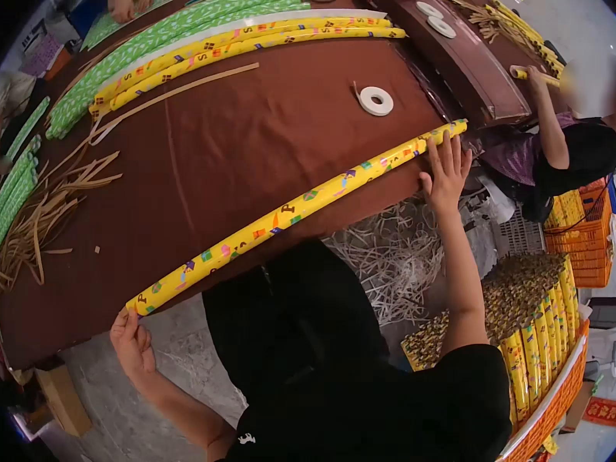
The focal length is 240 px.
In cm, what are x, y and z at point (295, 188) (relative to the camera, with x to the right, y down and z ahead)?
(-1.9, -6.3, 35.1)

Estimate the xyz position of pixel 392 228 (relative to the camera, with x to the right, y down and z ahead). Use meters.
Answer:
(0.431, -0.014, 1.164)

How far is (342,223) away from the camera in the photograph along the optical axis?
0.364 metres

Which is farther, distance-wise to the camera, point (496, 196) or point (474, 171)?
point (474, 171)

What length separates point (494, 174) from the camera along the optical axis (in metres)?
0.687

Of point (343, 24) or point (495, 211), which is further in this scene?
point (495, 211)

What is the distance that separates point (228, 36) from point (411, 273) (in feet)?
3.920

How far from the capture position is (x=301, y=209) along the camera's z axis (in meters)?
0.319

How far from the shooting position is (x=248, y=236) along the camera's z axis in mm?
307

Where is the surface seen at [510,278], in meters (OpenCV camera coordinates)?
(0.718, 0.172, 0.597)

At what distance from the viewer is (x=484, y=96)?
0.335 metres

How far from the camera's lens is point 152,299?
282 mm

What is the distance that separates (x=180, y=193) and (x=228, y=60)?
0.294 m

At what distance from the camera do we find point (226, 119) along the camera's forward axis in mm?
349

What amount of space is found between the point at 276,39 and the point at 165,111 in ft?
0.858

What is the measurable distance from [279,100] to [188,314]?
1.051 m

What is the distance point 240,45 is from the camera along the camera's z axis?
1.137 ft

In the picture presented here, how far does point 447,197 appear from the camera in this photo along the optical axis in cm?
35.9

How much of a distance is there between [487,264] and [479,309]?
4.098ft

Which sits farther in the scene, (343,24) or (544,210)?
(544,210)

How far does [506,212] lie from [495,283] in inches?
11.40
